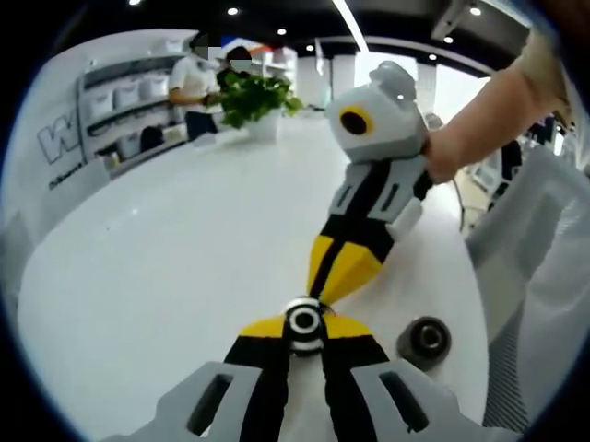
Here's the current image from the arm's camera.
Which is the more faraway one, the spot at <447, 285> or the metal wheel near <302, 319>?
The spot at <447, 285>.

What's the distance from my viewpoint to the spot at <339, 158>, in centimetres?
47.5 centimetres.

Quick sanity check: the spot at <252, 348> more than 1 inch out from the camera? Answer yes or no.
Yes.

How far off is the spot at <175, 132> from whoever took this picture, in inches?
69.5 inches.

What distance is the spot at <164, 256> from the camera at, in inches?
8.0 inches.

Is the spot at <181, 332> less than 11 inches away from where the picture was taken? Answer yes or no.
Yes.

